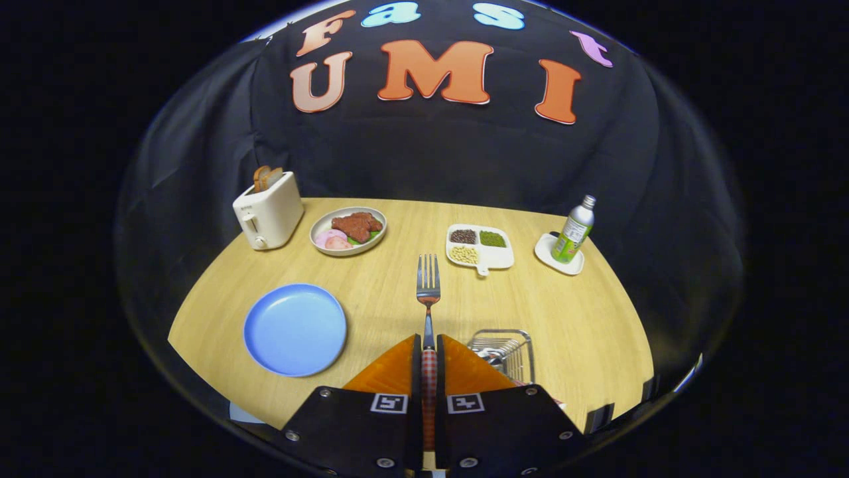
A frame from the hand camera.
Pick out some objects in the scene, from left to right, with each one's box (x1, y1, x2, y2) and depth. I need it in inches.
white toaster: [233, 172, 304, 250], 16.2 in
blue plate: [243, 283, 346, 377], 11.8 in
bread slice: [260, 167, 283, 191], 15.9 in
brown meat: [332, 215, 370, 243], 20.8 in
white divided plate: [446, 224, 515, 276], 18.3 in
metal wire basket: [467, 329, 535, 384], 11.2 in
white divided plate: [535, 233, 584, 276], 19.8 in
green bottle: [551, 195, 596, 264], 15.2 in

